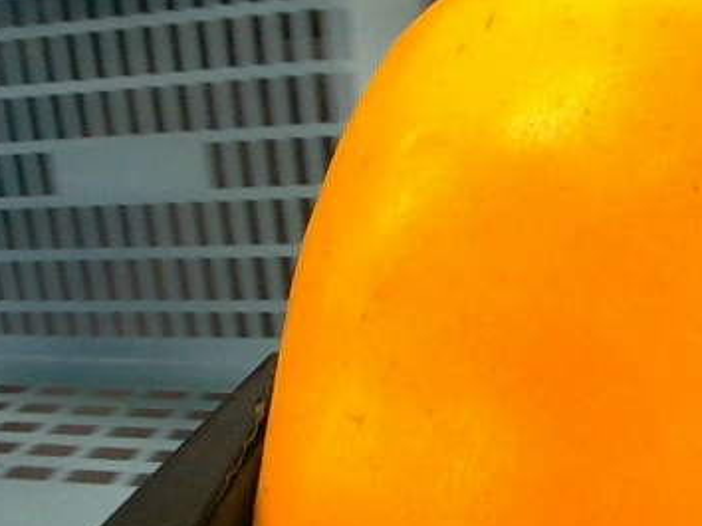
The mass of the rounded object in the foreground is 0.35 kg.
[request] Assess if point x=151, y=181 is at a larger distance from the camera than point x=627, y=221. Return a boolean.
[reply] true
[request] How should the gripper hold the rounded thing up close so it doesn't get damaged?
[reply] Gently, with a light, even grip
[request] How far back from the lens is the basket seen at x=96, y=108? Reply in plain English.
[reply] Around 37.7 centimetres.
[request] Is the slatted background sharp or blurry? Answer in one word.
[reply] Blurry
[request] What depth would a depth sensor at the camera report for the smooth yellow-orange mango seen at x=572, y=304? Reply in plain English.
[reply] 6.4 centimetres.
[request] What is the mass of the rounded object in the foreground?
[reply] Its mass is 0.35 kg.
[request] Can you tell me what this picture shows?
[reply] A smooth, rounded yellow-orange object fills the right side up close, with a dark gripper-like piece beside it and a pale plastic basket with slotted walls behind.
